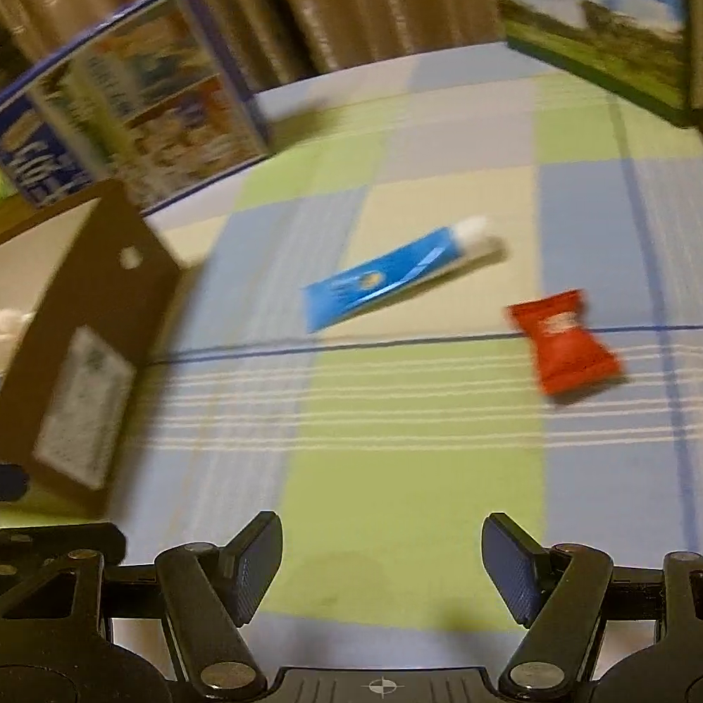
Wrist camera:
1. The tube @ (398, 270), length end to end? Tell me briefly.
I'd put the tube @ (398, 270) at 0.145 m.
